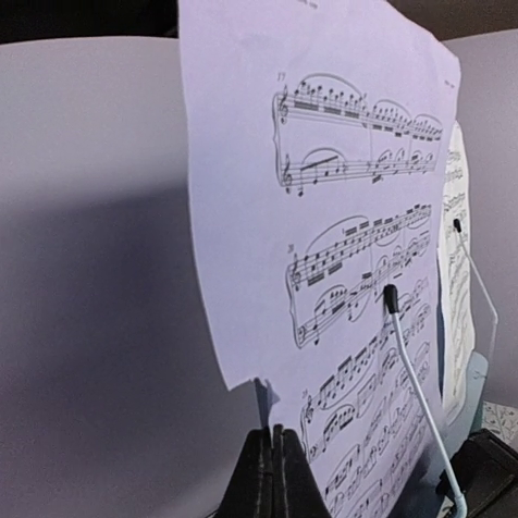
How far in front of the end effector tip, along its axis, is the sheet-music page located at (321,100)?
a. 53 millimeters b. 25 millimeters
a

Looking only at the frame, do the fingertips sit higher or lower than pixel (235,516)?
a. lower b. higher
b

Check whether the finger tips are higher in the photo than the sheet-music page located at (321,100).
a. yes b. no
b

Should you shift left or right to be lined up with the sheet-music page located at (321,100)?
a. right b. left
a

